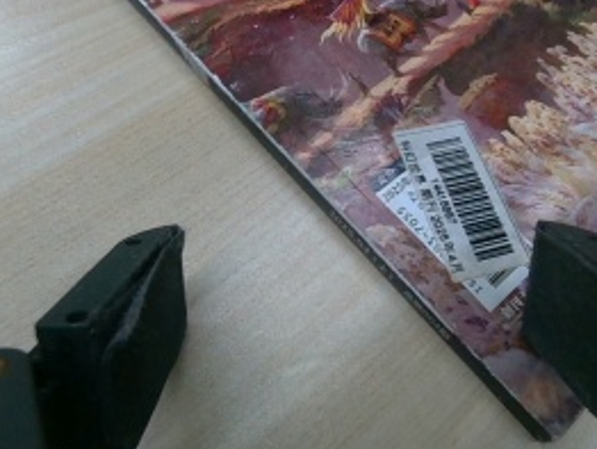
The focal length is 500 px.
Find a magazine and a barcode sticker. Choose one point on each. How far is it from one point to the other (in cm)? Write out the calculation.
Magazine: pixel (486, 87), depth ≈ 13.1 cm
Barcode sticker: pixel (479, 245), depth ≈ 10.9 cm
Difference in the image plane ≈ 4.1 cm
Depth difference = 13.1 - 10.9 = 2.2 cm
Total distance = sqrt(difference in the image plane^2 + depth difference^2) = sqrt(4.1^2 + 2.2^2) = 4.7 cm
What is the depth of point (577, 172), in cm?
12.1
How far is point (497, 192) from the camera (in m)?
0.12
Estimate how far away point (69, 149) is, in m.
0.12
